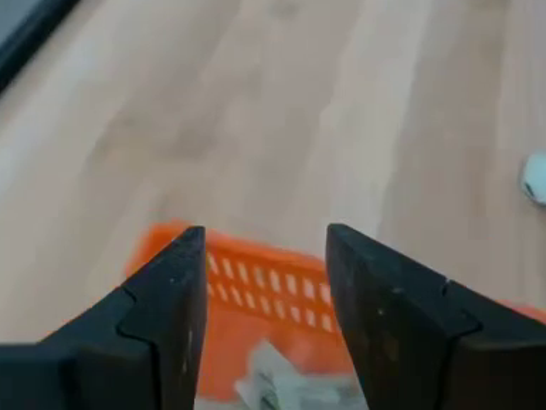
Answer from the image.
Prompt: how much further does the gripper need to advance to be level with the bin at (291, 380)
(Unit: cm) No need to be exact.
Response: about 4 centimeters

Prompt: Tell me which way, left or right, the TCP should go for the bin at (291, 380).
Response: right

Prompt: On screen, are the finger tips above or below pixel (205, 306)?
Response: above

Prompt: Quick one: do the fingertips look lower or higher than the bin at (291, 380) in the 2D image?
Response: higher

